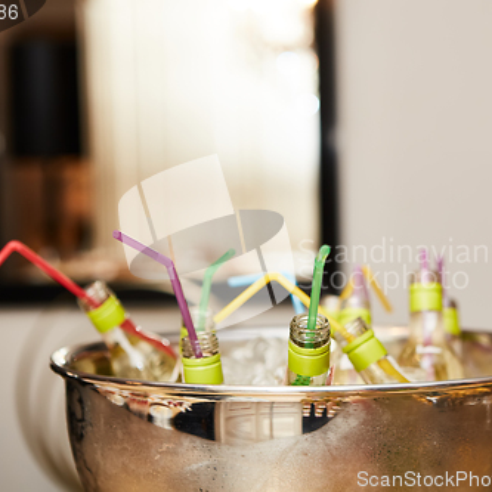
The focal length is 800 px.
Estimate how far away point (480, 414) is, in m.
0.499
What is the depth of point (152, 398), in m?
0.494
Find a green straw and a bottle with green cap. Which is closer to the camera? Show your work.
Green straw: at (316, 285), depth ≈ 51.2 cm
Bottle with green cap: at (427, 334), depth ≈ 66.7 cm
Compare the depths: 51.2 < 66.7
Closer: green straw
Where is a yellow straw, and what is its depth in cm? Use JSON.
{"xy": [306, 303], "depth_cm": 58.2}
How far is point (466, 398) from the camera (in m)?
0.492
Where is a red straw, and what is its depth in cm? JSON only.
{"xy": [67, 285], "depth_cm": 61.0}
